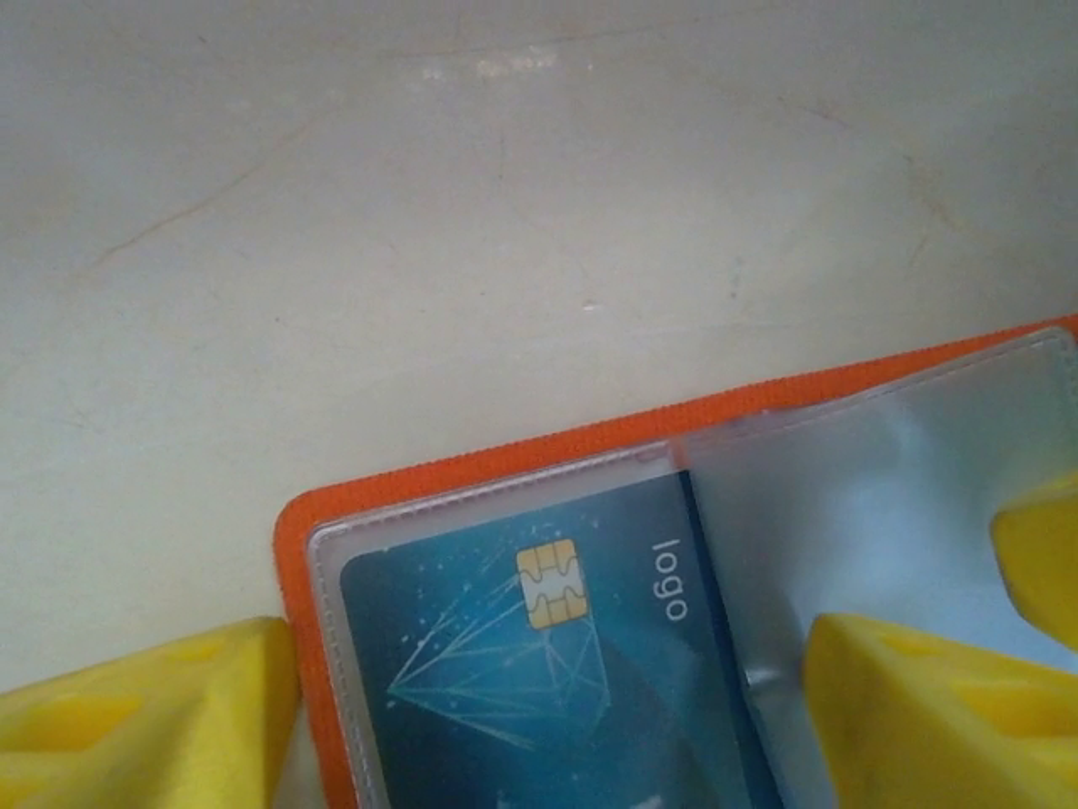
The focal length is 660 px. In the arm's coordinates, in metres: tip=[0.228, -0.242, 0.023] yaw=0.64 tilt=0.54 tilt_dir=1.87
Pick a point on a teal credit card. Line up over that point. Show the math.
Teal credit card: pixel (544, 649)
Where the gripper would land: (550, 650)
Offset right in the picture ≈ -0.002 m
Offset up in the picture ≈ 0.001 m
Picture right, in the arm's axes = (cos(yaw), sin(yaw)) = (cos(0.64), sin(0.64)) = (0.802, 0.597)
Picture up, in the arm's axes = (-sin(yaw), cos(yaw)) = (-0.597, 0.802)
Move = offset right * picture right + offset up * picture up = -0.002 * (0.802, 0.597) + 0.001 * (-0.597, 0.802) = (-0.002, 0.000) m
New position = tip + move = (0.228, -0.242) + (-0.002, 0.000) = (0.226, -0.242) m
Distance to move = sqrt((-0.002)^2 + 0.000^2) = 0.002 m
Lined up before the move (within 0.02 m)? 0.002 < 0.02, so yes
